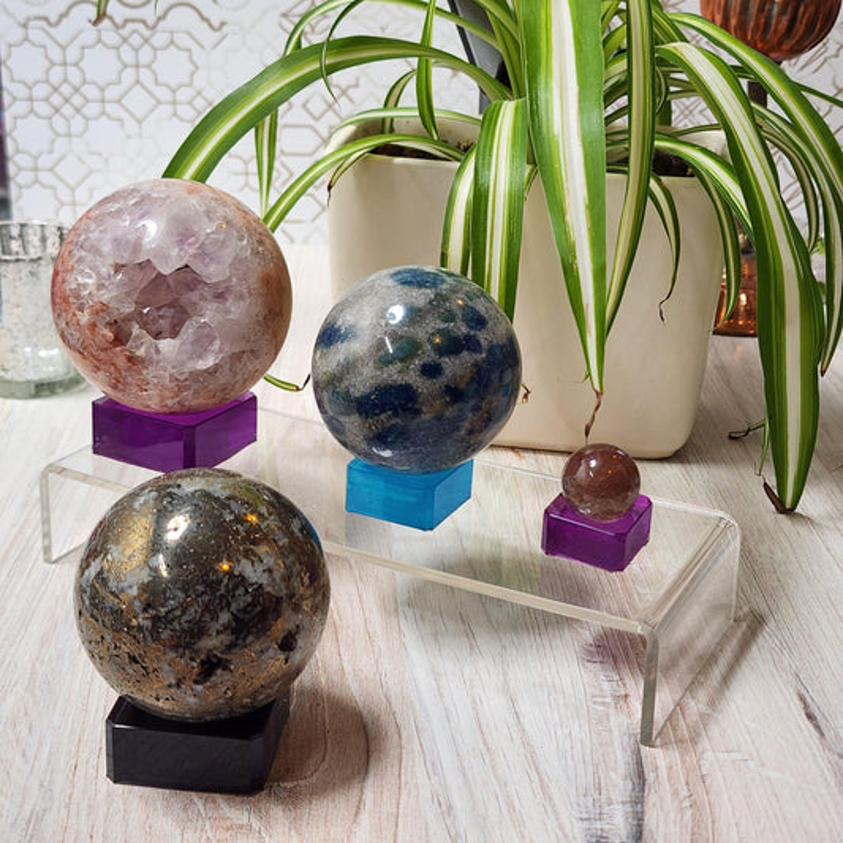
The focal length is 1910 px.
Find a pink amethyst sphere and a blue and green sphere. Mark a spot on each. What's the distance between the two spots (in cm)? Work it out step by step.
Pink amethyst sphere: pixel (170, 296), depth ≈ 58.2 cm
Blue and green sphere: pixel (416, 369), depth ≈ 55.0 cm
Difference across the image ≈ 7.9 cm
Depth difference = 58.2 − 55.0 = 3.2 cm
Straight-line distance = √(difference across the image² + depth difference²) = √(7.9² + 3.2²) = 8.5 cm
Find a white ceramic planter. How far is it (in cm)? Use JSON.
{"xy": [543, 310], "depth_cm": 68.6}
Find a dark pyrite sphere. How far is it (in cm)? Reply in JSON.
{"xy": [201, 595], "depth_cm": 49.2}
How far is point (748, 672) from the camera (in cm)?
58.4
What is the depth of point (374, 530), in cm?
60.3
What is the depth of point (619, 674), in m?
0.582
